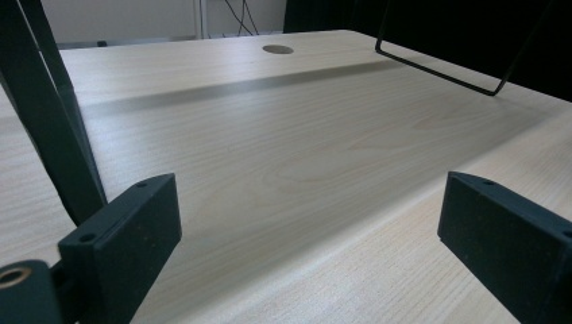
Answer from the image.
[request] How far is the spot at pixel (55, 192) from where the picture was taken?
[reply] Looks like 18.0 centimeters.
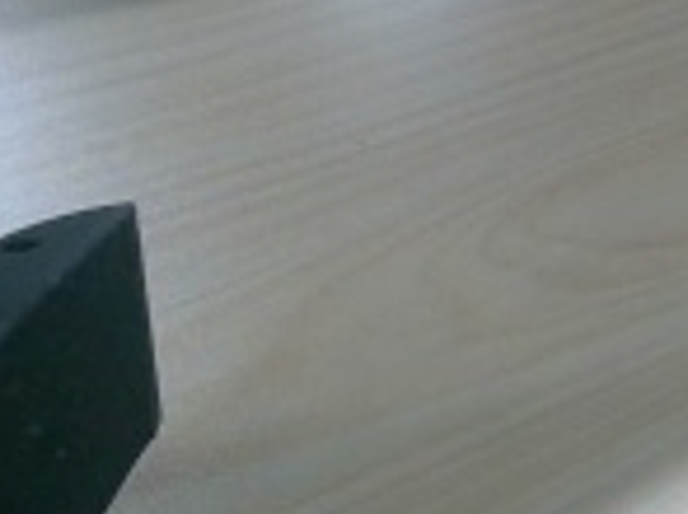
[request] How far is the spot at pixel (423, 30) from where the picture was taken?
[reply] Looks like 28.4 centimeters.
